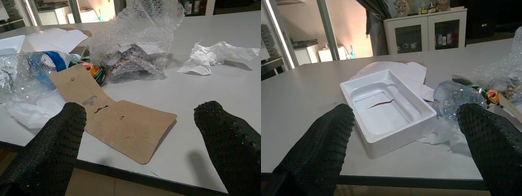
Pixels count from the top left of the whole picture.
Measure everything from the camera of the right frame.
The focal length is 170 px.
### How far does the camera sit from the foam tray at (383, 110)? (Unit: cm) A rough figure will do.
Roughly 27 cm.

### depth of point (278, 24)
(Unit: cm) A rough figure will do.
Somewhere near 140 cm.

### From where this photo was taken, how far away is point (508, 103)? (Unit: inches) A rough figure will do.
Estimated at 9 in.

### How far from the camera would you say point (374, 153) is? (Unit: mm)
Close to 198 mm.

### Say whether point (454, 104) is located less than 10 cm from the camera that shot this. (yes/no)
no

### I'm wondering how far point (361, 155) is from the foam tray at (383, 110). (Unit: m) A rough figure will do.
0.09 m or so.

